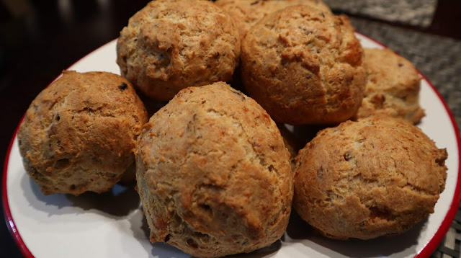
1. Can you estimate how far the golden brown scone at [368, 178] is from point [45, 162] in centimetres?
Between point [45, 162] and the golden brown scone at [368, 178], the distance is 15.6 centimeters.
2. i need the depth for the golden brown scone at [368, 178]
Report lengths in centimetres.
The image puts the golden brown scone at [368, 178] at a depth of 23.4 centimeters.
3. Could you estimate how far point [9, 184] is from the camera in centimetres?
Seen from the camera, point [9, 184] lies at a depth of 27.1 centimeters.
4. Point [338, 34] — depth in centimetres?
Measured from the camera, point [338, 34] is 25.9 centimeters away.
